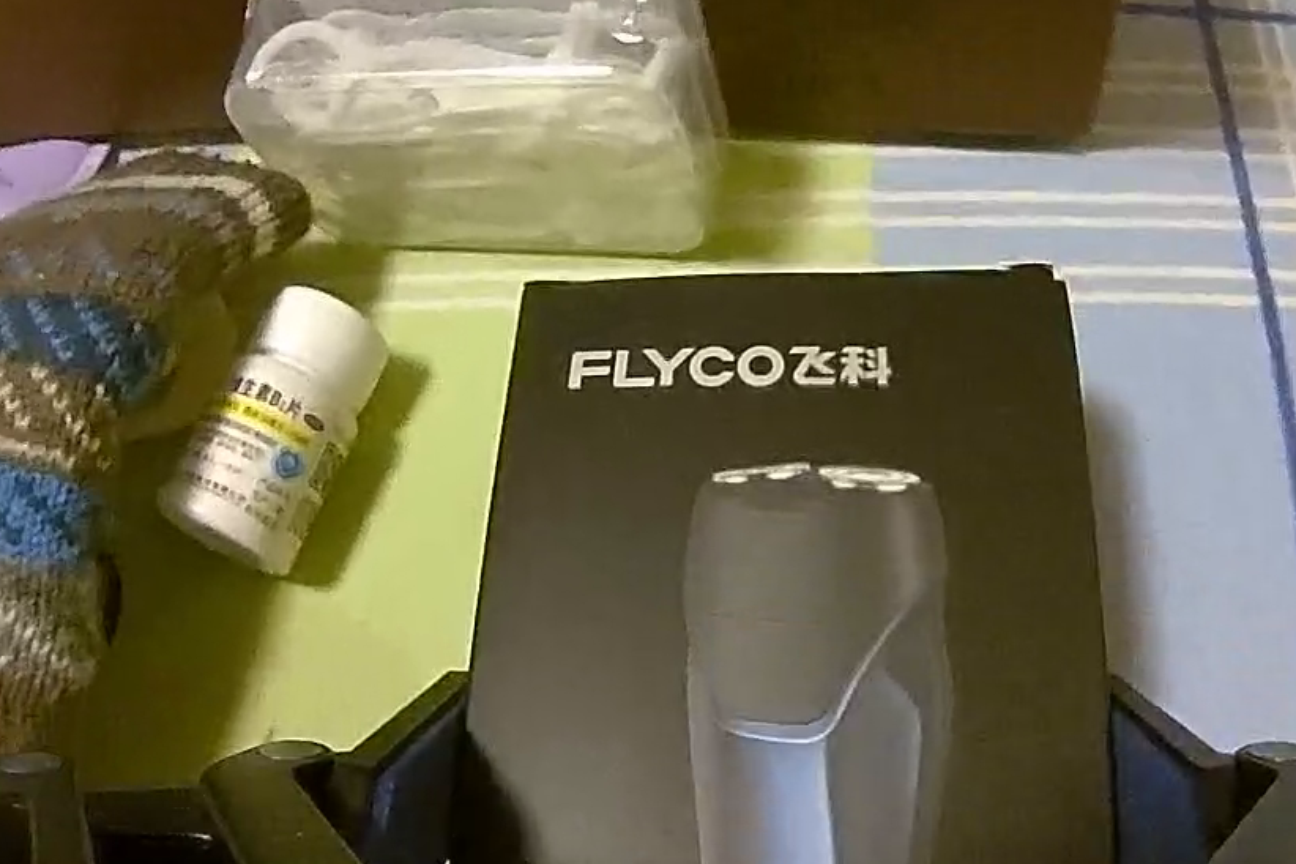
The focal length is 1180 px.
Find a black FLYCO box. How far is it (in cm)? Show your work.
Location: (787, 674)
Edge pixels: (476, 635), (1102, 650)
Size in pixels = sqrt((1102 - 476)^2 + (650 - 635)^2) = 626 px
Real size: about 6.9 cm
Depth = focal length * real size / size in pixels = 1180 * 6.9 / 626 = 13.0 cm
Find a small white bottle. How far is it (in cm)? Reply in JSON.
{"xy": [253, 475], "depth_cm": 18.7}
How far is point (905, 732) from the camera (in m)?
0.119
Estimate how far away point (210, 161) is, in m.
0.207
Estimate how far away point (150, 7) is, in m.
0.208
